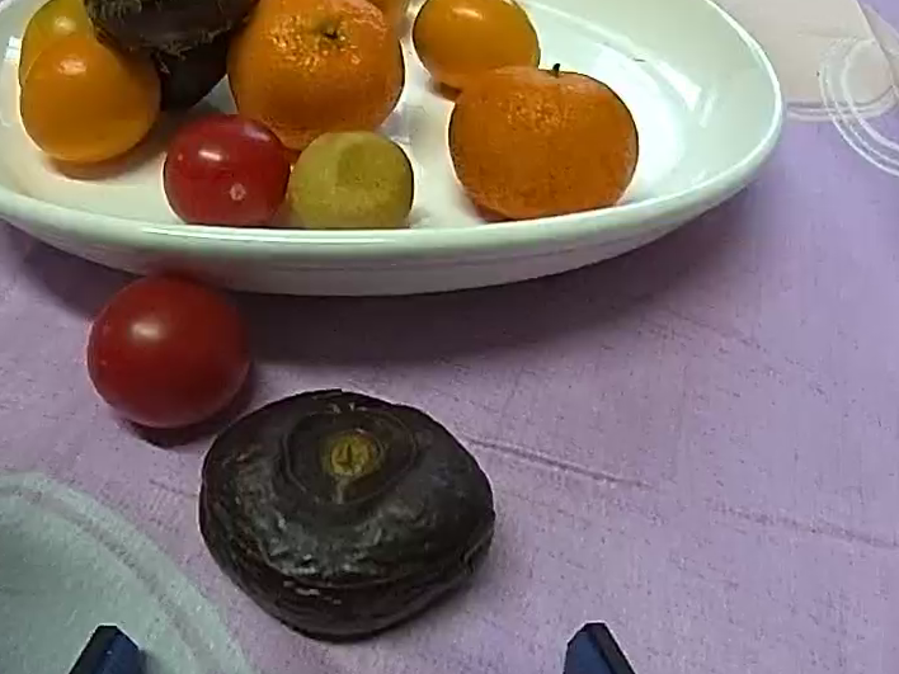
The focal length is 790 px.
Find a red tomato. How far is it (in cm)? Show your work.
Position in the image: (170, 356)
Edges: (86, 352), (248, 352)
Apparent size = 248 - 86 = 162 px
Real size ≈ 3.0 cm
Distance from the camera = focal length * real size / apparent size = 790 * 3.0 / 162 = 14.6 cm
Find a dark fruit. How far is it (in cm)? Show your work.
Position in the image: (347, 510)
Edges: (234, 579), (451, 434)
Apparent size = sqrt((451 - 234)^2 + (579 - 434)^2) = 261 px
Real size ≈ 4.2 cm
Distance from the camera = focal length * real size / apparent size = 790 * 4.2 / 261 = 12.7 cm
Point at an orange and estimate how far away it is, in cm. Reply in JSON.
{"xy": [319, 62], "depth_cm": 17.1}
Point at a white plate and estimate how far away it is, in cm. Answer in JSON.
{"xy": [700, 85], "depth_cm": 21.1}
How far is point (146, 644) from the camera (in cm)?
12.5
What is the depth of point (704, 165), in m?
0.172
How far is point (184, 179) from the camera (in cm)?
16.0
